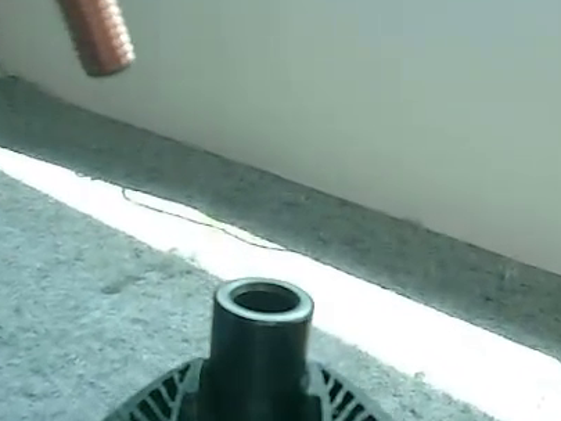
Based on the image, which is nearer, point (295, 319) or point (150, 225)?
point (295, 319)

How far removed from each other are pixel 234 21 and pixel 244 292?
46.9 cm

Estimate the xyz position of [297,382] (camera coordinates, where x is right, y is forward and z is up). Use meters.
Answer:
(0.003, 0.116, -0.033)

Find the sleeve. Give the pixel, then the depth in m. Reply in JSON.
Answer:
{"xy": [258, 369], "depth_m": 0.112}

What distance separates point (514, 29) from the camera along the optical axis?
16.92 inches

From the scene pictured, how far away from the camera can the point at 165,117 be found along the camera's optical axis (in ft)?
2.081

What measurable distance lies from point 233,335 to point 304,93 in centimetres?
44.2

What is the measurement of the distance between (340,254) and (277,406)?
0.340m

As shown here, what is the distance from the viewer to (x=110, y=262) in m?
0.410

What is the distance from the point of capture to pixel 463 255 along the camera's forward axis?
47.1 cm

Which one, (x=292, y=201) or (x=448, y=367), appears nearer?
(x=448, y=367)

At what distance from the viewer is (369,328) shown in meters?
0.373

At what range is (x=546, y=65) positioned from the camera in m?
0.425

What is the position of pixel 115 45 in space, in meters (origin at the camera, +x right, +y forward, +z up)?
(-0.027, 0.104, 0.027)

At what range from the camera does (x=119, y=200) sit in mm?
495

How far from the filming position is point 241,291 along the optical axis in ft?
0.400

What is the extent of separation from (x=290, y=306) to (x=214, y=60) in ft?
1.595

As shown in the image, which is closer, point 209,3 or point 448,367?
point 448,367
